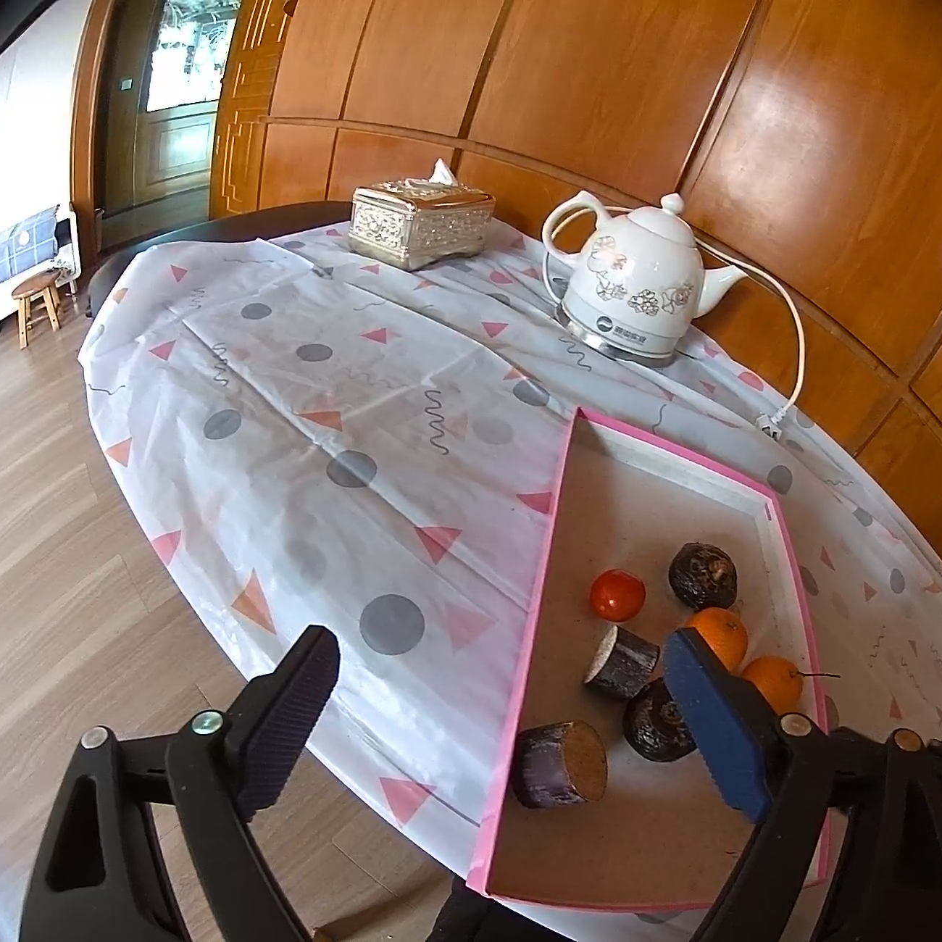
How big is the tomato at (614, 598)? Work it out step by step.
Physical span ≈ 2.7 cm
Opposite edges: (605, 618), (628, 572)
Apparent span = √((628 - 605)² + (618 - 572)²) = 51 px
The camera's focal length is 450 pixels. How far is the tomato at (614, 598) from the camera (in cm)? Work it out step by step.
Distance from the camera = focal length × physical span / apparent span = 450 × 2.7 / 51 = 23.8 cm
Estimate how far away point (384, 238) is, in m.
0.460
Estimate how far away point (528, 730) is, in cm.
16.3
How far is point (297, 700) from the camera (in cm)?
8.2
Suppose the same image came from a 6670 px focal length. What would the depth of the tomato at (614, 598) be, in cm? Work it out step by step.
Distance from the camera = focal length × physical span / apparent span = 6670 × 2.7 / 51 = 353.1 cm
